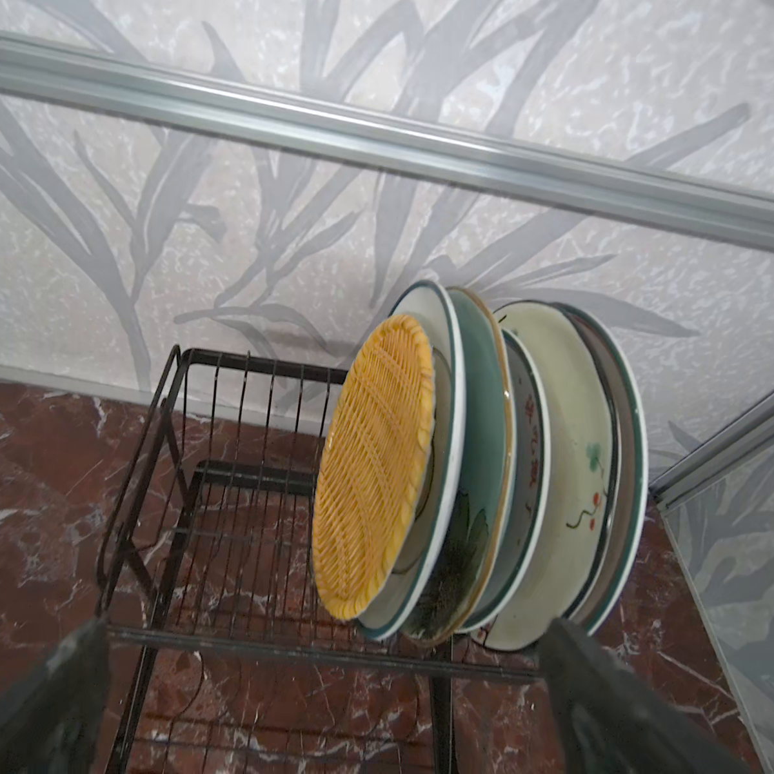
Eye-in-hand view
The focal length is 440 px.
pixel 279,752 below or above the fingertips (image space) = below
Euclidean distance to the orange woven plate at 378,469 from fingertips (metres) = 0.17
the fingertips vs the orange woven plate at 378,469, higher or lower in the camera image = lower
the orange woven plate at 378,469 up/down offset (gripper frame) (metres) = 0.07 down
